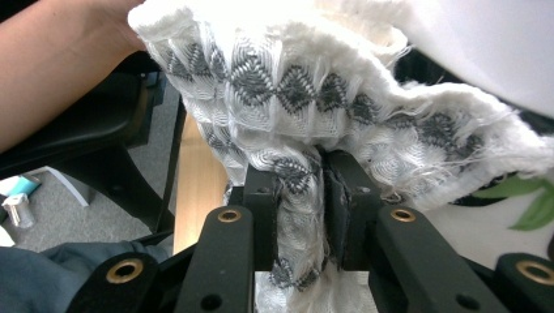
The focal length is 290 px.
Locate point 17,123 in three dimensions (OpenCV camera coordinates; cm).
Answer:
(-23.0, -3.0, 25.1)

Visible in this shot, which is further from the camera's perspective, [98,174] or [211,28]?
[98,174]

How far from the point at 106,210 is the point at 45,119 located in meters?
1.056

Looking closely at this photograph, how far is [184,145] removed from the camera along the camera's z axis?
37.5 cm

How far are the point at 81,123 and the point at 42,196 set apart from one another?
1.373 metres

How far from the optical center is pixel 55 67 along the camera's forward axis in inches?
8.97

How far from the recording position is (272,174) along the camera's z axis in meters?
0.087

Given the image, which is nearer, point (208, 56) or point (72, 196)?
point (208, 56)

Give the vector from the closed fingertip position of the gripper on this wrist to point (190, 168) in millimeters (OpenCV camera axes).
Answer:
(-116, 9, 242)

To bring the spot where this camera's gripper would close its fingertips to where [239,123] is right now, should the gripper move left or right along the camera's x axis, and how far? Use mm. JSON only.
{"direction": "left", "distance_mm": 20}

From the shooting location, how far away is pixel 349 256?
81 mm

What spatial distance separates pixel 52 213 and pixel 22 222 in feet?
0.365

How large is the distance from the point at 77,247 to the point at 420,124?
1.311 feet

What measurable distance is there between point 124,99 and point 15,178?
1.455m

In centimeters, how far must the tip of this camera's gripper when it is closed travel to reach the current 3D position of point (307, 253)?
3.3

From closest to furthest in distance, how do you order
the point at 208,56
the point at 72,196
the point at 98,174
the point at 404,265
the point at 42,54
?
the point at 404,265, the point at 208,56, the point at 42,54, the point at 98,174, the point at 72,196

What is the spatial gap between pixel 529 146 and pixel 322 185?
0.064 metres

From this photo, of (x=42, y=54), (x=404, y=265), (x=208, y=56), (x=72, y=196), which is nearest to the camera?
(x=404, y=265)

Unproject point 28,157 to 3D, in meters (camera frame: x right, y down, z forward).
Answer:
(-0.240, 0.001, 0.272)

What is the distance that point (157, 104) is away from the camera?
1.416 meters

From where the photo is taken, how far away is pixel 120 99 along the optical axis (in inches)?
11.18

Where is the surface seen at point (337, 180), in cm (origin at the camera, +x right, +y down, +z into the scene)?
(1.8, 0.7, 8.4)

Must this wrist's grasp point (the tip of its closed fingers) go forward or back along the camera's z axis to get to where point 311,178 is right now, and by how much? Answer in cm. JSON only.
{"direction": "back", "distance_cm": 2.6}

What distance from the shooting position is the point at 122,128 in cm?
26.8

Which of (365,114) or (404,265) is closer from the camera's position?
(404,265)

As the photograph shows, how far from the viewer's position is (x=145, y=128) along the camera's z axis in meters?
1.359

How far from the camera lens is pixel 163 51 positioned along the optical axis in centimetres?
8.3
